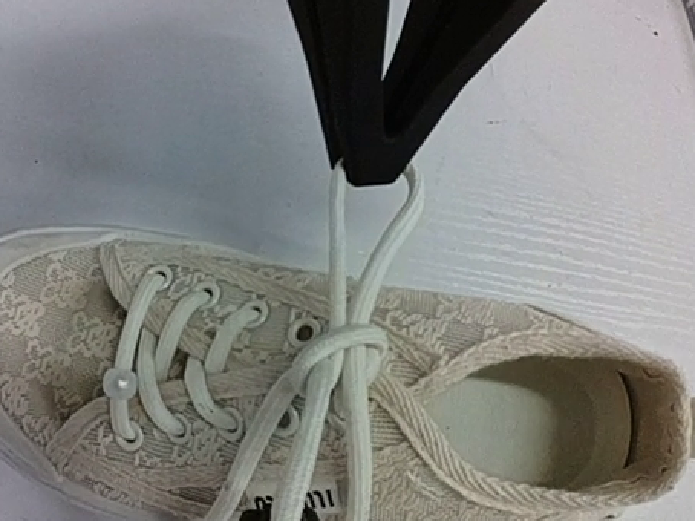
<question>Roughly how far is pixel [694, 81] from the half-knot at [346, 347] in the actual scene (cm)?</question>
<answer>29.4 centimetres.</answer>
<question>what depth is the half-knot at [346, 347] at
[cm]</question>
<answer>11.1 centimetres.</answer>
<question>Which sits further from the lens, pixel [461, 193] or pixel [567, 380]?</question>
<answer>Pixel [461, 193].</answer>
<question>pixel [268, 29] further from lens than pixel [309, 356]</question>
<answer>Yes.</answer>
